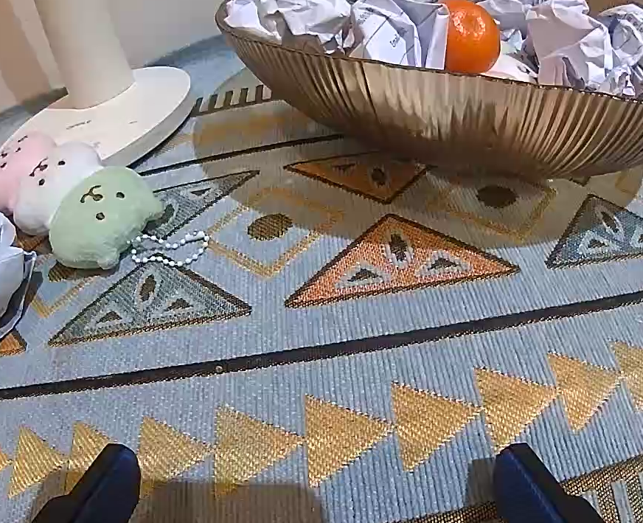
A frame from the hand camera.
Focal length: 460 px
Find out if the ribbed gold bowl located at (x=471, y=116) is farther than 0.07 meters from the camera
Yes.

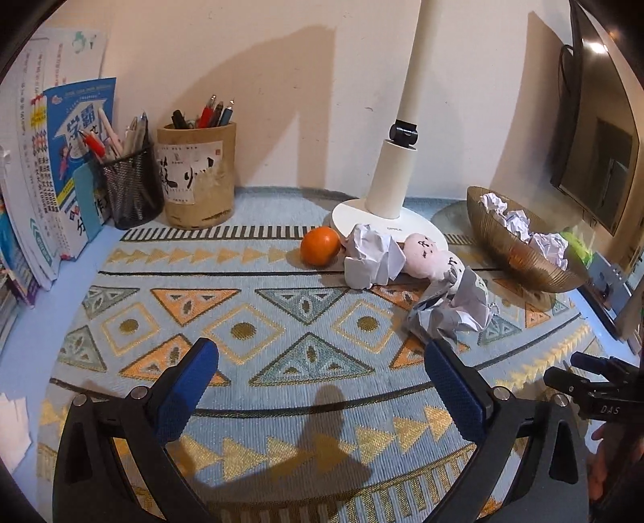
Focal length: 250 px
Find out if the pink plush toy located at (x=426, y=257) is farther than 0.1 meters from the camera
Yes.

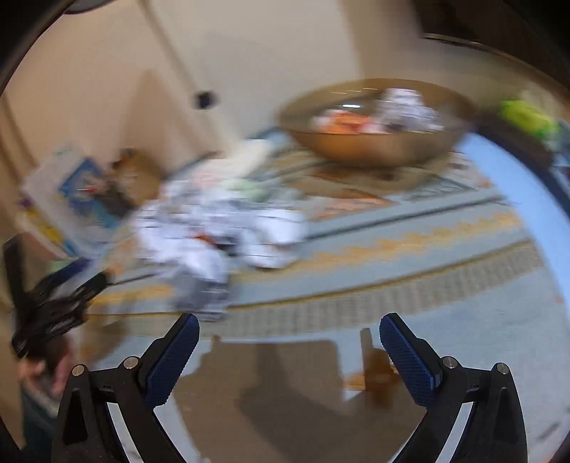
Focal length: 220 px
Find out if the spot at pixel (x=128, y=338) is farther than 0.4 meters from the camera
No.

